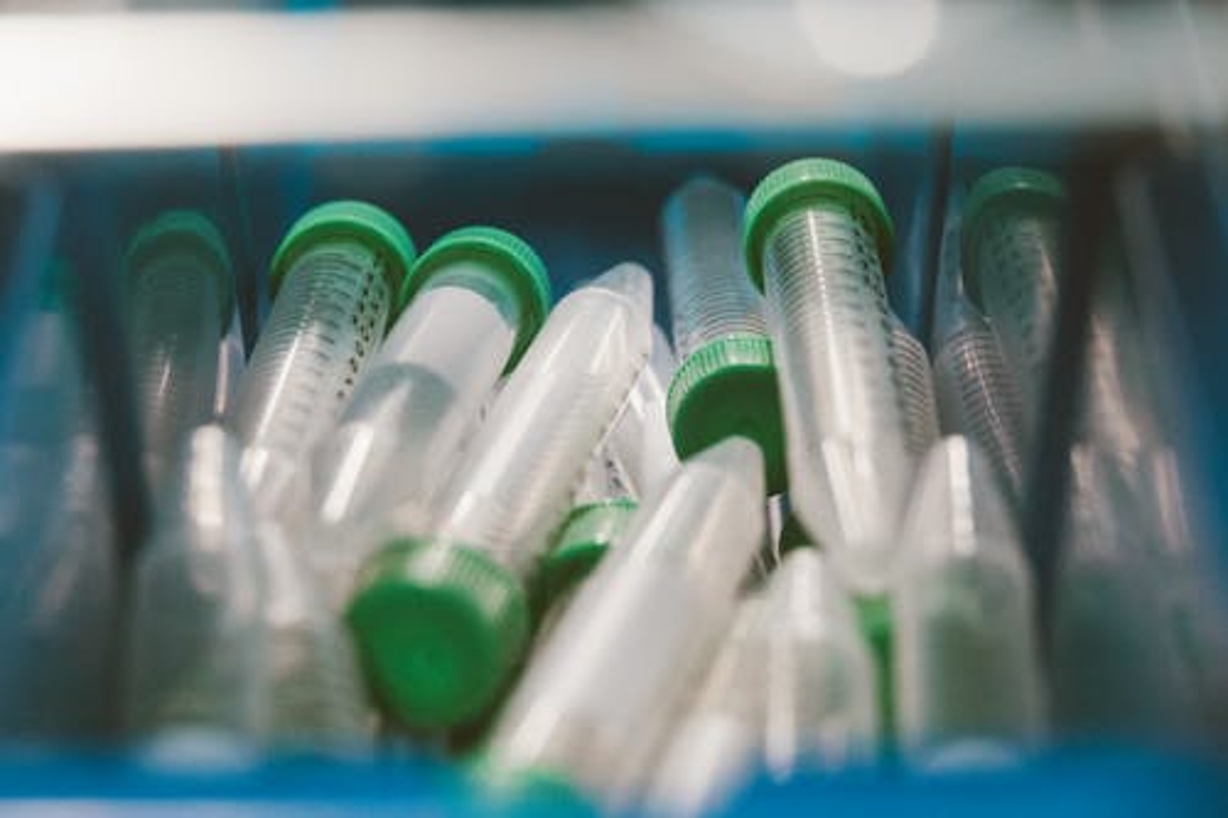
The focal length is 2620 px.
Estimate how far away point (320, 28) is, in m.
0.35
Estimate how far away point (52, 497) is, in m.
0.36
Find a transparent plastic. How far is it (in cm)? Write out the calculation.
Location: (838, 389)
Edge pixels: (814, 202), (868, 590)
Span in the image = sqrt((868 - 814)**2 + (590 - 202)**2) = 392 px
Actual span ~ 5.5 cm
Depth = focal length * actual span / span in the image = 2620 * 5.5 / 392 = 36.8 cm
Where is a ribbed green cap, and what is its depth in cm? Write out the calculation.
Location: (438, 630)
Edge pixels: (411, 539), (460, 723)
Span in the image = sqrt((460 - 411)**2 + (723 - 539)**2) = 190 px
Actual span ~ 2.4 cm
Depth = focal length * actual span / span in the image = 2620 * 2.4 / 190 = 33.1 cm
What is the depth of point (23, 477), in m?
0.36
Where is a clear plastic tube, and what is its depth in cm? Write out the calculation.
Location: (497, 512)
Edge pixels: (394, 713), (634, 266)
Span in the image = sqrt((634 - 394)**2 + (713 - 266)**2) = 507 px
Actual span ~ 7.0 cm
Depth = focal length * actual span / span in the image = 2620 * 7.0 / 507 = 36.2 cm
